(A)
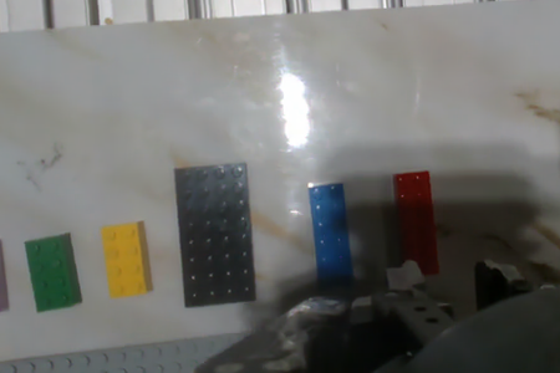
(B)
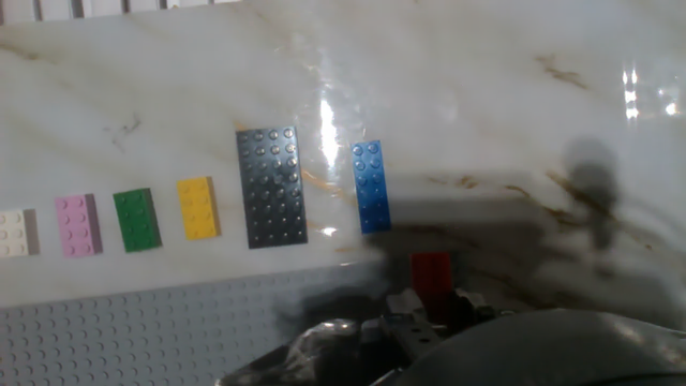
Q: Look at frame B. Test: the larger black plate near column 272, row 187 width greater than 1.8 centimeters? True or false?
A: True.
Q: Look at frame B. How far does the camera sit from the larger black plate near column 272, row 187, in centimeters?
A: 26.1 centimeters.
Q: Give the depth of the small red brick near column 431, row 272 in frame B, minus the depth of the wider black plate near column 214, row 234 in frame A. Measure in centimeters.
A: -4.8 centimeters.
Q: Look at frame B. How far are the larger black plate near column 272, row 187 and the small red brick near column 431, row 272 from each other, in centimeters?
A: 9.9 centimeters.
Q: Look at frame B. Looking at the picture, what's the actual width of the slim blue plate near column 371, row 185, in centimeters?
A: 1.6 centimeters.
